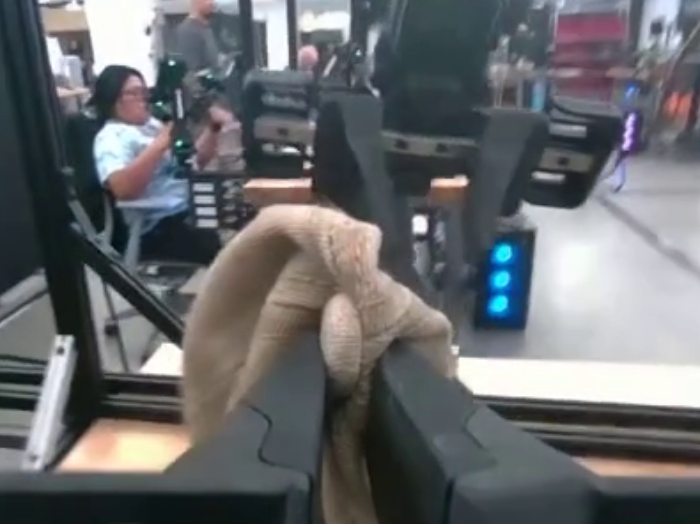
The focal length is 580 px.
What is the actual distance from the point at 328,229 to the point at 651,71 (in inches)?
188.98

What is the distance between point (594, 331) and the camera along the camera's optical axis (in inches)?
103.74

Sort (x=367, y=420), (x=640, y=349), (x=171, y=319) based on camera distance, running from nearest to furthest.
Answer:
(x=367, y=420) < (x=171, y=319) < (x=640, y=349)

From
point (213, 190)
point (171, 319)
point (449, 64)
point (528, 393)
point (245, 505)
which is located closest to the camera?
point (245, 505)

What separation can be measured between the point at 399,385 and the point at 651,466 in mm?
621

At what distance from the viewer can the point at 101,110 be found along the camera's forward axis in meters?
2.324

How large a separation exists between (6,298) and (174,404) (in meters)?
2.991

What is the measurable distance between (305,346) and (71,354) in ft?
2.021

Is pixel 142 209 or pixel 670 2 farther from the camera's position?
pixel 670 2

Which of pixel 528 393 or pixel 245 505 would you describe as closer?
pixel 245 505

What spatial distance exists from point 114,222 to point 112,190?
0.533 feet

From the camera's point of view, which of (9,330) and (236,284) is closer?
(236,284)

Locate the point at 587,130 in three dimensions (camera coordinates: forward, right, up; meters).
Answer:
(0.299, 0.116, 0.065)

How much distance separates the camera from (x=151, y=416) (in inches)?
25.81

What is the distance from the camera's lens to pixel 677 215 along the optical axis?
406.8 cm

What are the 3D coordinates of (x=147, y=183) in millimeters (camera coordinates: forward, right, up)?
(2190, -798, 311)

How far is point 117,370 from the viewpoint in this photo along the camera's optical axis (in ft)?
2.254

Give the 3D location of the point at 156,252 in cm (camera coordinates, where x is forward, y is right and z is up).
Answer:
(229.5, -79.9, 4.0)

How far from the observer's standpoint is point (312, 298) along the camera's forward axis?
0.355 feet

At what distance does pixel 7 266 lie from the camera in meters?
3.091

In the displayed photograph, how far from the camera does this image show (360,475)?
97mm

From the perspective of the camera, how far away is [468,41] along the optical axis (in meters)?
0.286

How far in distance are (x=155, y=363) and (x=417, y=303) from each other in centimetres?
71.4
